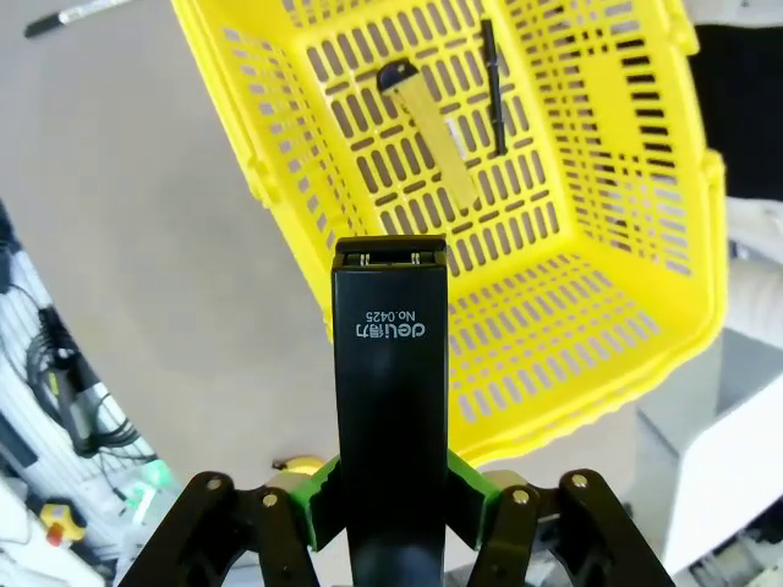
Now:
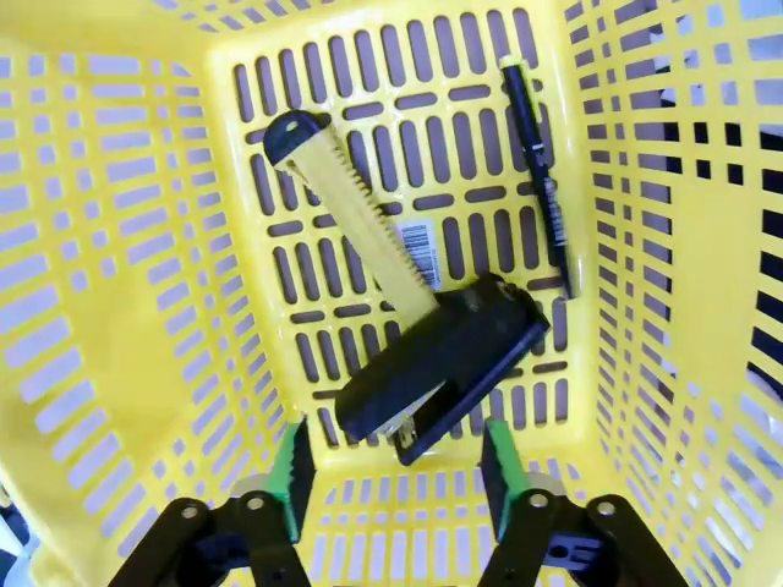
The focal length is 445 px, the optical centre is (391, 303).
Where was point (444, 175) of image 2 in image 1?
[452, 92]
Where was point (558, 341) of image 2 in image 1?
[540, 177]
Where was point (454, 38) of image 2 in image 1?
[440, 13]
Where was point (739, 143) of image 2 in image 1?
[602, 36]
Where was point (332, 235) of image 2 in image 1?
[394, 140]
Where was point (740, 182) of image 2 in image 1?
[607, 52]
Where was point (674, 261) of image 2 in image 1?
[590, 99]
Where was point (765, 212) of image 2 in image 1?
[622, 60]
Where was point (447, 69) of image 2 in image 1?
[439, 32]
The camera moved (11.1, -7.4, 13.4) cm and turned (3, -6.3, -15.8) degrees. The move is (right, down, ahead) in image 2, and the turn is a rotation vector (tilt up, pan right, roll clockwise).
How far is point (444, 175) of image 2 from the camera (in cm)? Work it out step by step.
Same point in image 1: (452, 92)
Lens distortion: too large to triangulate
Estimated depth ≈ 22.5 cm
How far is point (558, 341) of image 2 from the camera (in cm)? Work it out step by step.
Same point in image 1: (540, 177)
Lens distortion: too large to triangulate
Estimated depth ≈ 25.1 cm
